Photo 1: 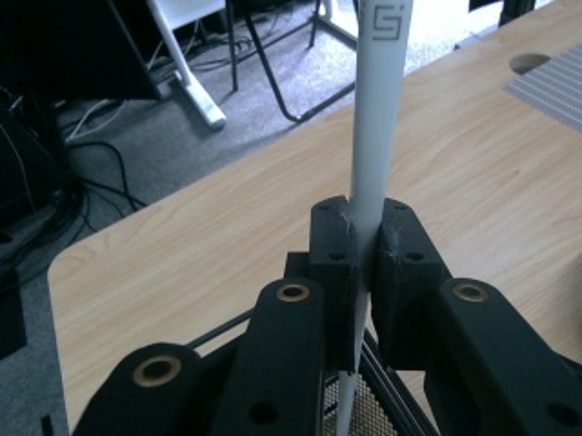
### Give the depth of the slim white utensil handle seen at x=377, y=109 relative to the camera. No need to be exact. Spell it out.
seven centimetres

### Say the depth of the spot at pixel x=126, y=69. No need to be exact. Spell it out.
one hundred forty-seven centimetres

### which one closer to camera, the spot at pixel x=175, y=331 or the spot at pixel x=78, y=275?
the spot at pixel x=175, y=331

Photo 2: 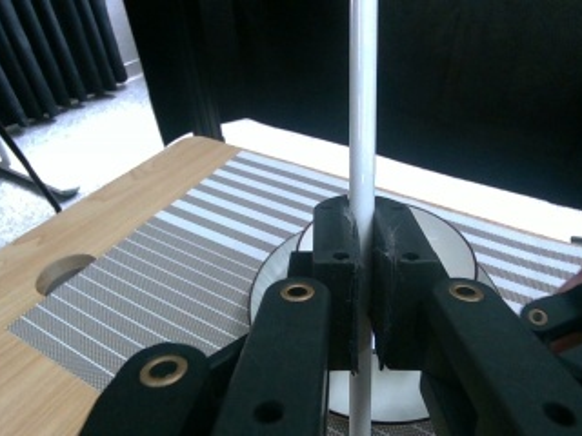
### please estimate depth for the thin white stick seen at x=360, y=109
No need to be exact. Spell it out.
nine centimetres

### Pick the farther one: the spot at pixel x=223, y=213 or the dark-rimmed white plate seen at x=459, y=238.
the spot at pixel x=223, y=213

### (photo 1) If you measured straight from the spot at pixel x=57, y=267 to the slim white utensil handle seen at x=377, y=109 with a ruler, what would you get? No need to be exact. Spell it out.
forty centimetres

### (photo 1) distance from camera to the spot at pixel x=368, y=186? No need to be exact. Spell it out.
nine centimetres

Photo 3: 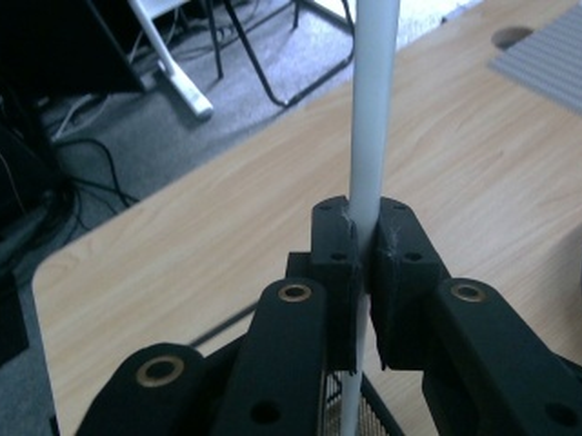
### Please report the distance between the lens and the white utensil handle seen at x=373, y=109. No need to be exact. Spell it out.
eight centimetres

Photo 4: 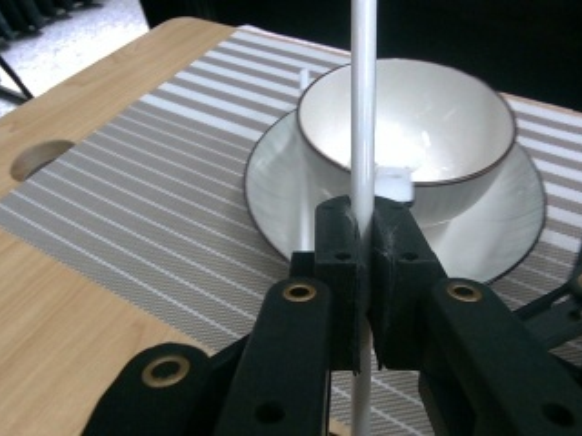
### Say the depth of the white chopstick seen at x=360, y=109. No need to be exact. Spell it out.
nine centimetres

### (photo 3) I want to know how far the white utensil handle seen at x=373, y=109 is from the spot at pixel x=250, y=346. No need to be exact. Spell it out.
five centimetres

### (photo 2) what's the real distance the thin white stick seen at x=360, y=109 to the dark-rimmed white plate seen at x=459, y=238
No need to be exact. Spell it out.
twenty centimetres

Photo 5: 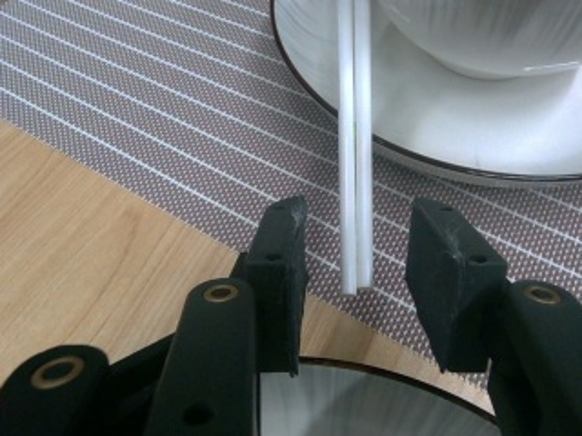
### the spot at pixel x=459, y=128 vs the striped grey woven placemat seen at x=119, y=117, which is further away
the striped grey woven placemat seen at x=119, y=117

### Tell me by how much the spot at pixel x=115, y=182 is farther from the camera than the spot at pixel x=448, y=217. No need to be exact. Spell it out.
eight centimetres

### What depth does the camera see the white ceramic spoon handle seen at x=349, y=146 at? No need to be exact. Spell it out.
eleven centimetres

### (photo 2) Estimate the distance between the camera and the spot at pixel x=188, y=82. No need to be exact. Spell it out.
one hundred thirty-five centimetres

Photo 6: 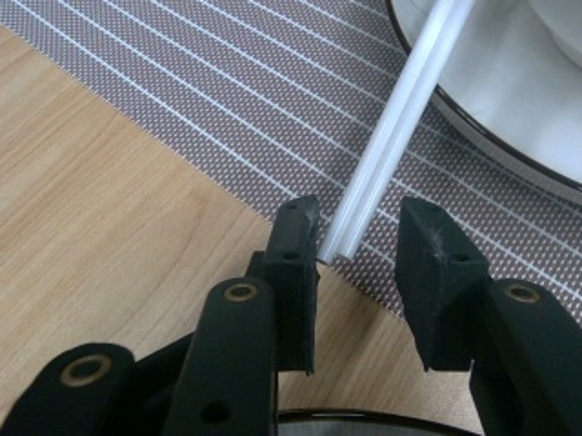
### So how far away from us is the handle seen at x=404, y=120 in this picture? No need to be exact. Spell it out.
ten centimetres

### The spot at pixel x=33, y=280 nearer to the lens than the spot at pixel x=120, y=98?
yes

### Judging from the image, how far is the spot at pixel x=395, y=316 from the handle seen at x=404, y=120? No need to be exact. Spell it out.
six centimetres

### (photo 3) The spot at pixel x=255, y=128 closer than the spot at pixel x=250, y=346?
no

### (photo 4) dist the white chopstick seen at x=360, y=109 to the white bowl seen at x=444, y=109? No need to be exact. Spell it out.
seventeen centimetres

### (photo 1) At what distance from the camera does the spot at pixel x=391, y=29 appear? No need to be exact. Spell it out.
seven centimetres

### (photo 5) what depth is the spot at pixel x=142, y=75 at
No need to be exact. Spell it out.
twenty centimetres

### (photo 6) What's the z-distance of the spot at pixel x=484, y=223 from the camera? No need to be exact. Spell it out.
thirteen centimetres

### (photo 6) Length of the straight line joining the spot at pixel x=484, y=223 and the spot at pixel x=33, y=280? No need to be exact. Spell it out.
fifteen centimetres

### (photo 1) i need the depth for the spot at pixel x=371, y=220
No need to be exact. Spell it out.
nine centimetres

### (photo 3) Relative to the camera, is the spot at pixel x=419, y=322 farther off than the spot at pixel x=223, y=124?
no

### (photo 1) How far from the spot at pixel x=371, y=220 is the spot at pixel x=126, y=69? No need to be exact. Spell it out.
one hundred fifty-nine centimetres

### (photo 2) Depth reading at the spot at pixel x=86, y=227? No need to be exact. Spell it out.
forty centimetres

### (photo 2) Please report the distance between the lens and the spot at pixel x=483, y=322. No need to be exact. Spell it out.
six centimetres

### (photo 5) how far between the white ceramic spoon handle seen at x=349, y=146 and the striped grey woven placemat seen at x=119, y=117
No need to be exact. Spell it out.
thirteen centimetres

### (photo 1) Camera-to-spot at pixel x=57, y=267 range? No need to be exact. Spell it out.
thirty-nine centimetres

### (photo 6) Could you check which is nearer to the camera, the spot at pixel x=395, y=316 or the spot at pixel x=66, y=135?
the spot at pixel x=395, y=316

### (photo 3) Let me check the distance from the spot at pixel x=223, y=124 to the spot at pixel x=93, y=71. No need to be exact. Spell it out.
fifty centimetres

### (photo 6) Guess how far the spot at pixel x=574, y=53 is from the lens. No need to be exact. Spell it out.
thirteen centimetres

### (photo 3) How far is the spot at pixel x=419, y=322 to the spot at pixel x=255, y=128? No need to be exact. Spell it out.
one hundred forty centimetres

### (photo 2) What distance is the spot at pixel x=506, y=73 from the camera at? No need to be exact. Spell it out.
ninety-nine centimetres

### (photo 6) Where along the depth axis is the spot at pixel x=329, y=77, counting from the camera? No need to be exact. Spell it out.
sixteen centimetres

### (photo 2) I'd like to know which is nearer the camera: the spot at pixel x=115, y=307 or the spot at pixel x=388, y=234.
the spot at pixel x=388, y=234

